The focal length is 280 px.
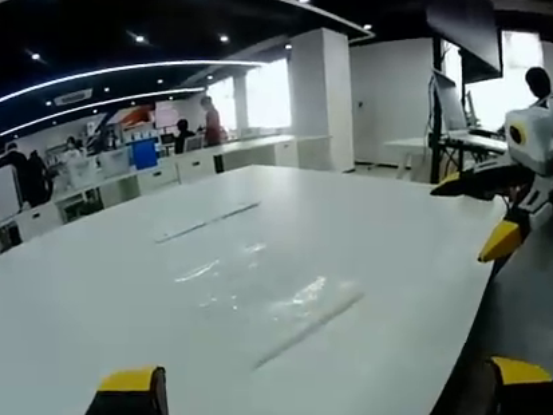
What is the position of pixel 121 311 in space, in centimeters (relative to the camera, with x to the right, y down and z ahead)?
(-23.6, 14.2, 35.4)

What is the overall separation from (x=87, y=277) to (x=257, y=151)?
2.974 metres

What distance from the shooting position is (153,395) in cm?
7.2

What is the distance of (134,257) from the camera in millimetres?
531

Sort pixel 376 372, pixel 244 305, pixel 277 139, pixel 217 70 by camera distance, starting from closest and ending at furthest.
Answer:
pixel 376 372, pixel 244 305, pixel 277 139, pixel 217 70

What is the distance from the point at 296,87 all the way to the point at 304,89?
7.10 inches

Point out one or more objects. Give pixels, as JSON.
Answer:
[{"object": "white table", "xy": [62, 317]}, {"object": "clear plastic zip bag", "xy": [271, 296]}]

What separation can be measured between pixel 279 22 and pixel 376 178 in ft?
14.338

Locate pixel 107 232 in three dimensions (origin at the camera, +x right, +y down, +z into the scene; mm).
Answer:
(-506, 58, 734)

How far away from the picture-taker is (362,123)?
487.5cm

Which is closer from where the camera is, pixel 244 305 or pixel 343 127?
pixel 244 305

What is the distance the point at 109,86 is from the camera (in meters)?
4.954

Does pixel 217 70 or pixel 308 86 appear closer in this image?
pixel 308 86

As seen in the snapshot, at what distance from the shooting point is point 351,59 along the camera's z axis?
4740 millimetres

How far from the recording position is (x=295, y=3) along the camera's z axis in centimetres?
310.4

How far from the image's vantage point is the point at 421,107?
4.043 m

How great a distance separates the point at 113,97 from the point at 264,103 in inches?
136.95

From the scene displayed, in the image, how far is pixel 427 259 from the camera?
0.392m
